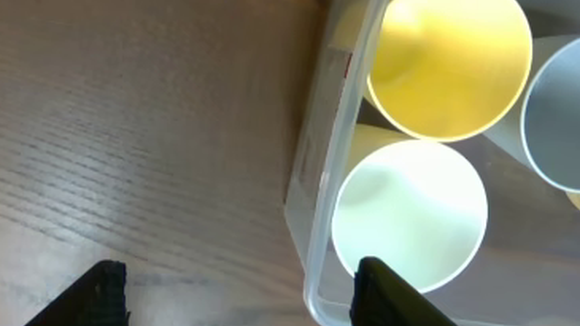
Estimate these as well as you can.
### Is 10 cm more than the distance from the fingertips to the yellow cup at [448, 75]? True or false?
False.

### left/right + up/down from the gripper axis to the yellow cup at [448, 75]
Right: 11.8 cm and down: 3.6 cm.

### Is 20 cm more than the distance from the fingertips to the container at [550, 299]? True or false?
False.

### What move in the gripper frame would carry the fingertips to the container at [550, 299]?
Right: 22.8 cm, down: 21.2 cm and forward: 19.3 cm.

